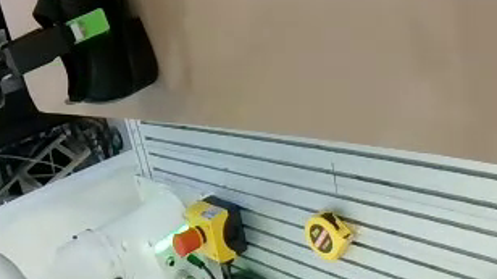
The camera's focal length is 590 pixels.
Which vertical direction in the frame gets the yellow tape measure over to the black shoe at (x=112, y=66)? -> Up
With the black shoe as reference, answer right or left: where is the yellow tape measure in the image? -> Right
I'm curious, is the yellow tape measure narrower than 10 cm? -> Yes
